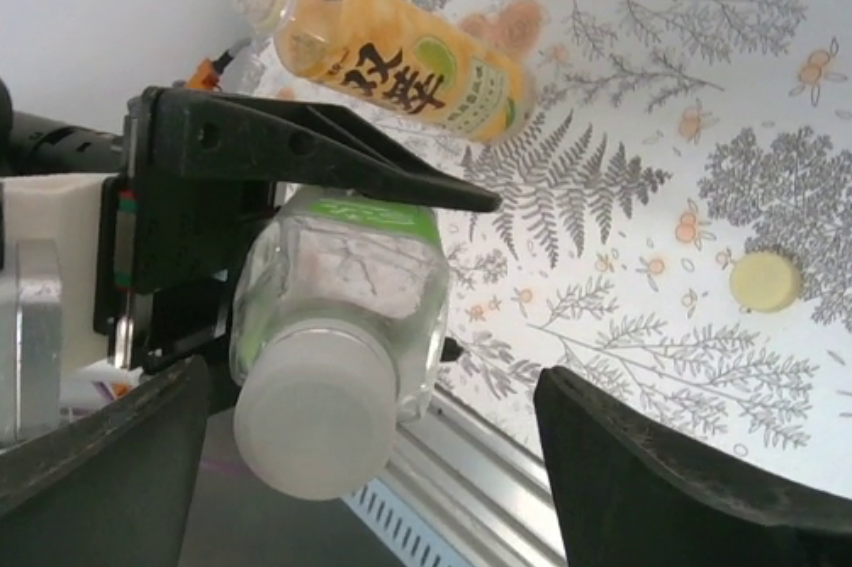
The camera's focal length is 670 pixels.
Input: If you convert top-origin pixel y to y-up coordinates using y' = height - y, which has the smaller y', the white cap seen at column 318, row 413 or the white-capped green-label bottle seen at column 343, row 282?
Output: the white cap
Input: If a depth image from this camera shows near things brighter, would the yellowish cap seen at column 764, row 279 appear brighter than the white cap seen at column 318, row 413?
Output: no
Input: To close the sideways distance to the yellowish cap seen at column 764, row 279, should the arm shift right or left as seen by the wrist camera?
Output: right
Input: Pulled directly away from the camera, would the yellowish cap seen at column 764, row 279 lead the way ahead of the white-capped green-label bottle seen at column 343, row 282?
Output: yes
Input: Someone behind the camera has a finger on the yellowish cap seen at column 764, row 279. Should I tell them to slide it left or right to reach the white cap seen at column 318, row 413?
Output: left
Input: Turn the image a quarter turn counterclockwise. Which of the white cap seen at column 318, row 413 or the yellowish cap seen at column 764, row 279 would then be further left?
Output: the yellowish cap
